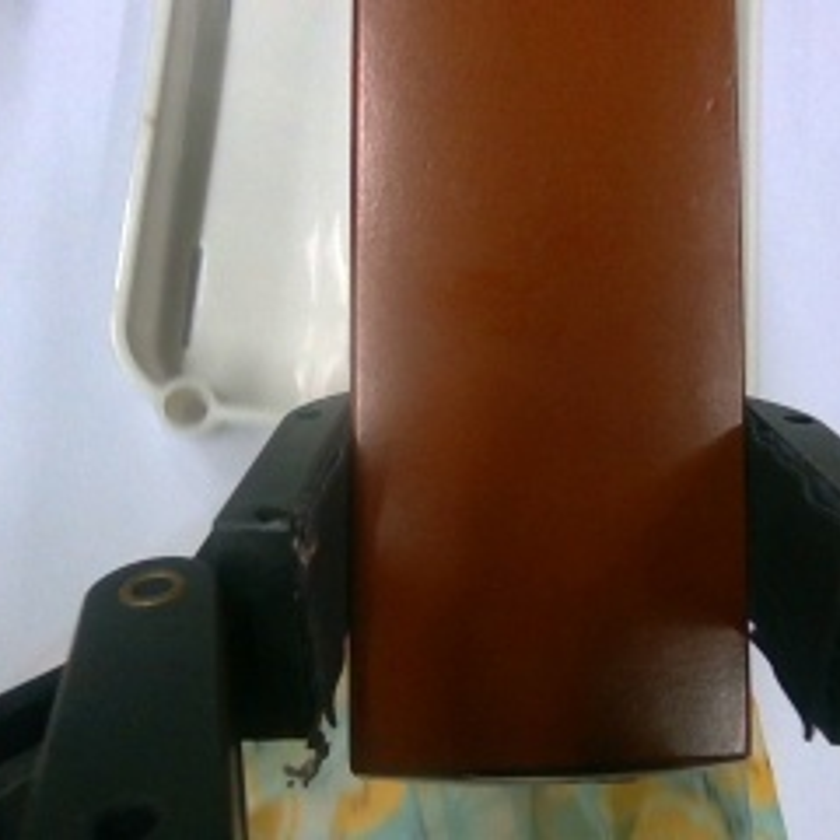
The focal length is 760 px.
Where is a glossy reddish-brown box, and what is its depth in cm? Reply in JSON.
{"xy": [547, 586], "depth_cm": 8.7}
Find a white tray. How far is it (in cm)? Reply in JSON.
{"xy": [236, 264], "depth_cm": 25.9}
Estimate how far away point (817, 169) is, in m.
0.318
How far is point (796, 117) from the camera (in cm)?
31.8
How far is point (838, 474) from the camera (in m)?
0.078
